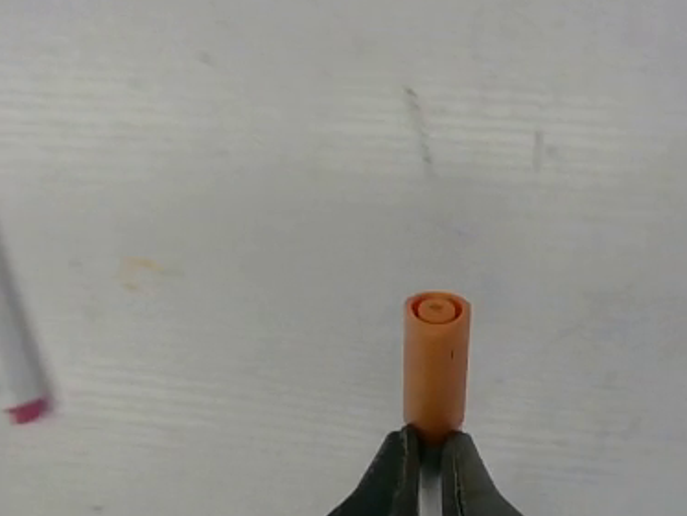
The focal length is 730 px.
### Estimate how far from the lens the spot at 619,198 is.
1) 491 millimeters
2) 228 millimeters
2)

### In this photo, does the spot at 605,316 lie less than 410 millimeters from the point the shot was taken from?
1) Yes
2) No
1)

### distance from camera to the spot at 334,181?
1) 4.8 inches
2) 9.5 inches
2)

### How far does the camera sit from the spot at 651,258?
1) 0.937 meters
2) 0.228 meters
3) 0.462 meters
2)

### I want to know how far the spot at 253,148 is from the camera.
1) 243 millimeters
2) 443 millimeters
1)

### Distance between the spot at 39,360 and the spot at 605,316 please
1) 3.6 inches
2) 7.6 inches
2)

